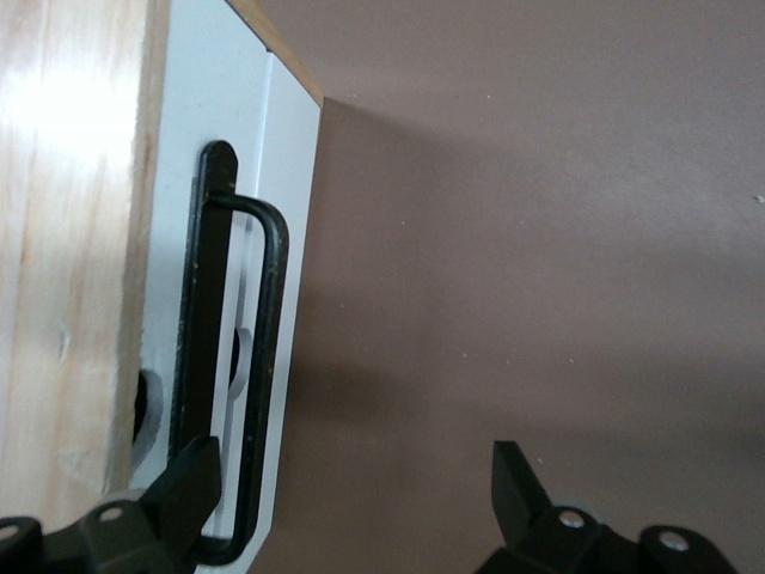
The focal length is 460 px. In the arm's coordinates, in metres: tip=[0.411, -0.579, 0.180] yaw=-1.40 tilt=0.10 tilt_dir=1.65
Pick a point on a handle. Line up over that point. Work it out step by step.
Handle: at (273, 336)
Where the gripper would land: (396, 354)
Gap right in the image ≈ -0.043 m
Gap up in the image ≈ 0.041 m
Image right, in the arm's axes = (cos(yaw), sin(yaw)) = (cos(-1.40), sin(-1.40)) = (0.170, -0.985)
Image up, in the arm's axes = (-sin(yaw), cos(yaw)) = (0.985, 0.170)
Move = gap right × image right + gap up × image up = -0.043 × (0.170, -0.985) + 0.041 × (0.985, 0.170) = (0.033, 0.049) m
Goal = tip + move = (0.411, -0.579) + (0.033, 0.049) = (0.444, -0.530) m
Distance to move = √(0.033² + 0.049²) = 0.059 m
Lined up already (within 0.02 m)? 0.059 ≥ 0.02, so no
